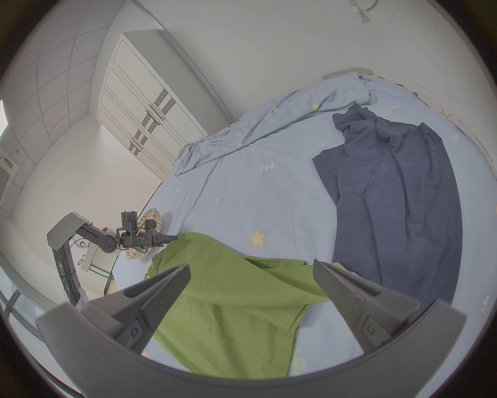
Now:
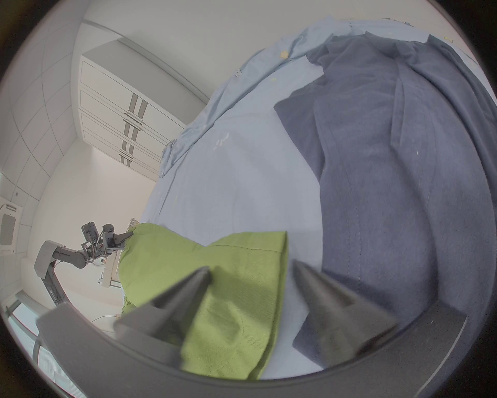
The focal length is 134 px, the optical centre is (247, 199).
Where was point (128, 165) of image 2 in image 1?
[135, 154]
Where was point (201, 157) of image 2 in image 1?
[243, 172]
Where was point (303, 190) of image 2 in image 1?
[329, 209]
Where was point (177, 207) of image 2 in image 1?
[224, 206]
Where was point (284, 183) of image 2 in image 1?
[320, 204]
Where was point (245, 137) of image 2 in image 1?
[290, 172]
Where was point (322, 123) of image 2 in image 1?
[340, 182]
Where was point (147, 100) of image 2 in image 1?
[175, 99]
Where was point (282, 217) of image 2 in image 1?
[320, 218]
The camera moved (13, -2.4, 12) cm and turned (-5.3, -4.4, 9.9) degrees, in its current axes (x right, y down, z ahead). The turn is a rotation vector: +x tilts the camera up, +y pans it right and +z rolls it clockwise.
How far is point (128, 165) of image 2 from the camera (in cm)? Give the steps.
Same point in image 1: (135, 154)
Lens distortion: too large to triangulate
Depth ≈ 170.8 cm
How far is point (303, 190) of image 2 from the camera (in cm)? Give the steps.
Same point in image 1: (329, 209)
Lens distortion: too large to triangulate
Depth ≈ 10.1 cm
